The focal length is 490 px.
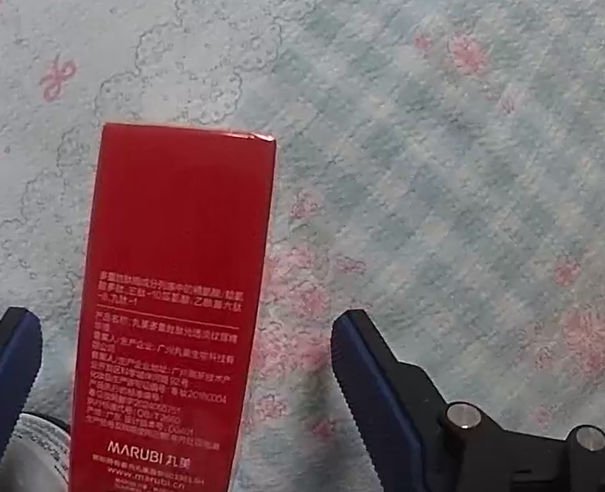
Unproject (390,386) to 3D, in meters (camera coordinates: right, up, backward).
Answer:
(0.019, -0.028, -0.094)

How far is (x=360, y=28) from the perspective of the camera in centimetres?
14.1

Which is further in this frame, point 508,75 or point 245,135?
point 508,75

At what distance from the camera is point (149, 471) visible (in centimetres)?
10.5

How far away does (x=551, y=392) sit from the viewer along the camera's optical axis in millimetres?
142

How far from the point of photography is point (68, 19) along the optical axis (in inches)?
5.41

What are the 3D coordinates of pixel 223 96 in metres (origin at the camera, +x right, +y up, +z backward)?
(-0.023, 0.045, -0.140)

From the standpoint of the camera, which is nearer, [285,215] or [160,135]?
[160,135]

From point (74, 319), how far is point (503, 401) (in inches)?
5.55

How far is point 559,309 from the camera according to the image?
0.466 feet

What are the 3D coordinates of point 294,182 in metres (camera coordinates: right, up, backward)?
(-0.002, 0.018, -0.141)

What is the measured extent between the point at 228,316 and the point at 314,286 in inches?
1.68

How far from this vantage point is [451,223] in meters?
0.142

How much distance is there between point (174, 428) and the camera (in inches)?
4.11

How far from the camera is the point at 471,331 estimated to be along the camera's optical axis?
142 millimetres

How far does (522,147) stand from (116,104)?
131mm

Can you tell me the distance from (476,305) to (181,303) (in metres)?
0.089

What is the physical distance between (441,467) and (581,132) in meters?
0.122

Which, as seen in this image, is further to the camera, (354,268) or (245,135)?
(354,268)

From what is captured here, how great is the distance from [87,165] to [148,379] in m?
0.075

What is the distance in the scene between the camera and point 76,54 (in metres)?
0.138
